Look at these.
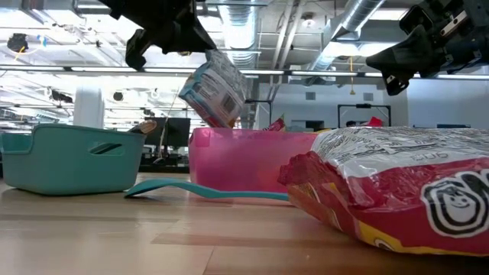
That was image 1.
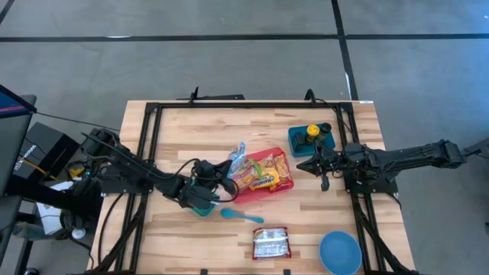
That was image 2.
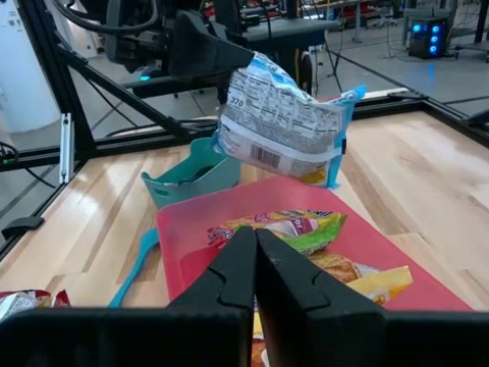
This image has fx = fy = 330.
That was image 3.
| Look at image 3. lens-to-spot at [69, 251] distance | 43.4 cm |
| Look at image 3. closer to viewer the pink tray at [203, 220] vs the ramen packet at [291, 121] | The ramen packet |
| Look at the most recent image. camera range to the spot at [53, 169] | 75.3 cm |
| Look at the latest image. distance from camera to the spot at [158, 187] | 44.9 cm |
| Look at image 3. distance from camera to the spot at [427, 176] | 48.5 cm |
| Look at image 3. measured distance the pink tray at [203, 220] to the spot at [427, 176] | 32.6 cm |
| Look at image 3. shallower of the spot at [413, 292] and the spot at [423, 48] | The spot at [413, 292] |
